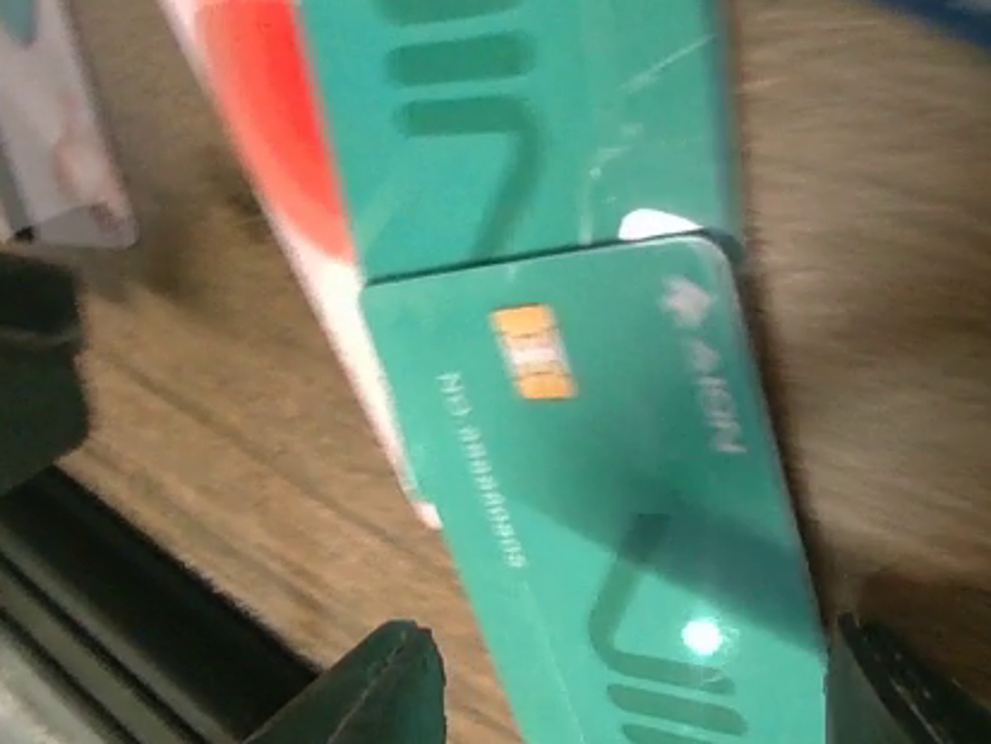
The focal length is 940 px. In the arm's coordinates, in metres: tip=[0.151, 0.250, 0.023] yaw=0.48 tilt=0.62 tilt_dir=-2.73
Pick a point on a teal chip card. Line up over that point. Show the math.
Teal chip card: pixel (603, 558)
Where the gripper would land: (702, 612)
Error right in the picture ~ -0.013 m
Error up in the picture ~ 0.002 m
Picture right, in the arm's axes = (cos(yaw), sin(yaw)) = (cos(0.48), sin(0.48)) = (0.887, 0.462)
Picture up, in the arm's axes = (-sin(yaw), cos(yaw)) = (-0.462, 0.887)
Move = error right * picture right + error up * picture up = -0.013 * (0.887, 0.462) + 0.002 * (-0.462, 0.887) = (-0.012, -0.004) m
New position = tip + move = (0.151, 0.250) + (-0.012, -0.004) = (0.139, 0.246) m
Length of the move = sqrt((-0.012)**2 + (-0.004)**2) = 0.013 m
Lined up before moving (within 0.02 m)? 0.013 < 0.02, so yes
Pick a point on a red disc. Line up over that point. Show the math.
Red disc: pixel (255, 78)
Where the gripper would land: (702, 612)
Error right in the picture ~ -0.066 m
Error up in the picture ~ 0.055 m
Picture right, in the arm's axes = (cos(yaw), sin(yaw)) = (cos(0.48), sin(0.48)) = (0.887, 0.462)
Picture up, in the arm's axes = (-sin(yaw), cos(yaw)) = (-0.462, 0.887)
Move = error right * picture right + error up * picture up = -0.066 * (0.887, 0.462) + 0.055 * (-0.462, 0.887) = (-0.084, 0.018) m
New position = tip + move = (0.151, 0.250) + (-0.084, 0.018) = (0.067, 0.268) m
Length of the move = sqrt((-0.084)**2 + 0.018**2) = 0.086 m
Lined up before moving (within 0.02 m)? 0.086 >= 0.02, so no
